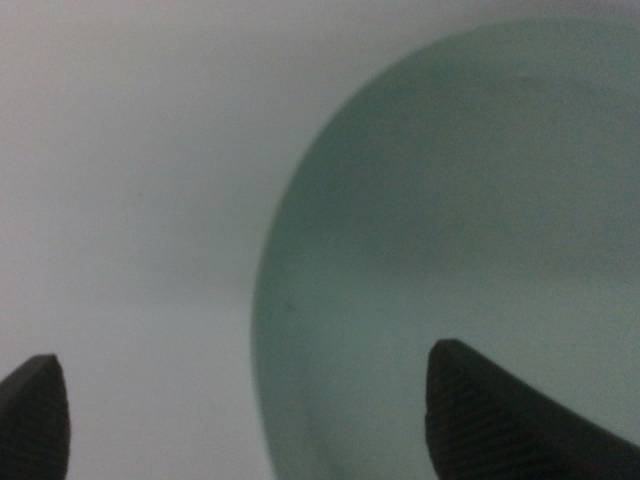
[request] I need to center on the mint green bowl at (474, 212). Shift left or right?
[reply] Right
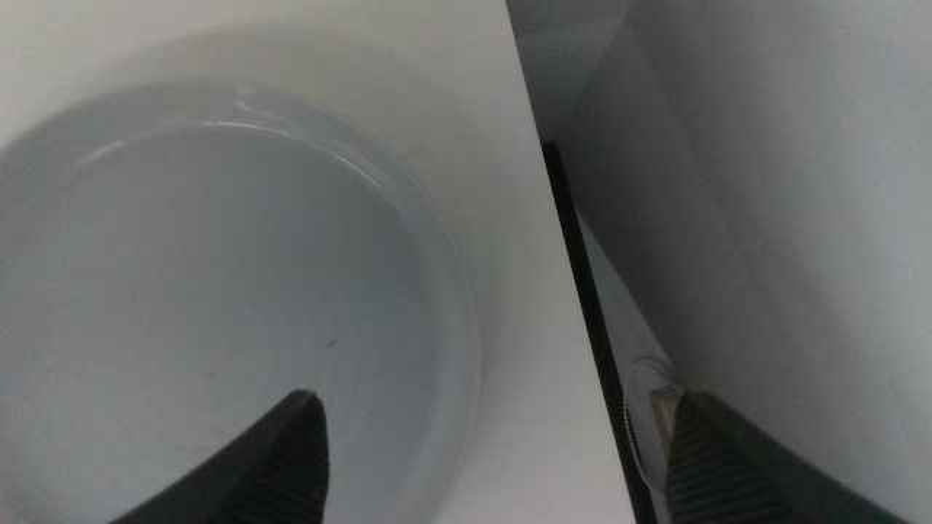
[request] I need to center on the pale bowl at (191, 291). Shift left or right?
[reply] Left
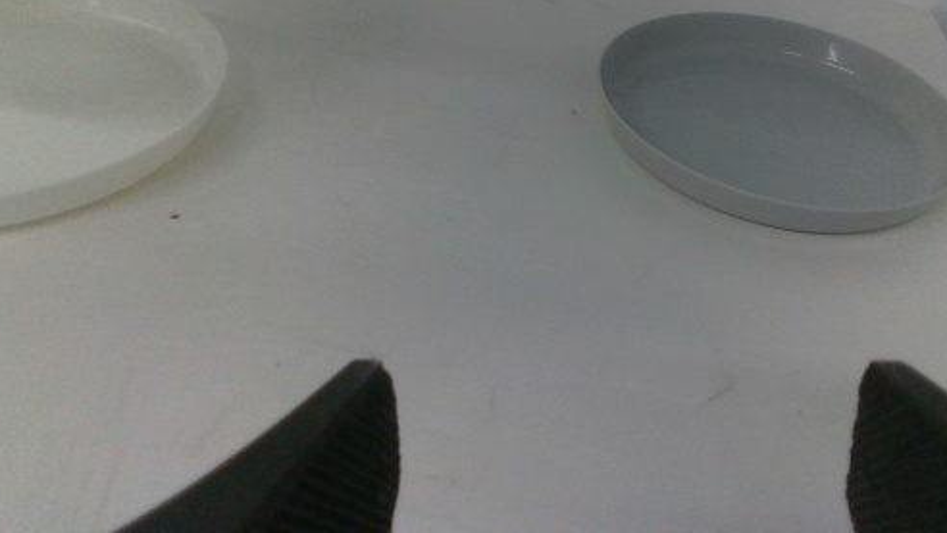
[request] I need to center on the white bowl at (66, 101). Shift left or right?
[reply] Left
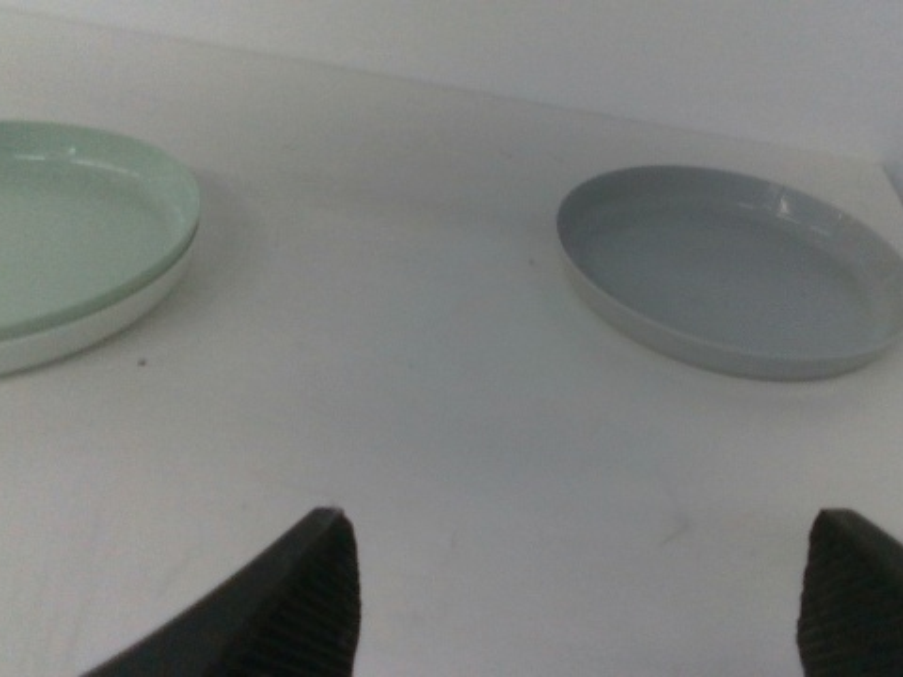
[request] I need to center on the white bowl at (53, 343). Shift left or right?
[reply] Left
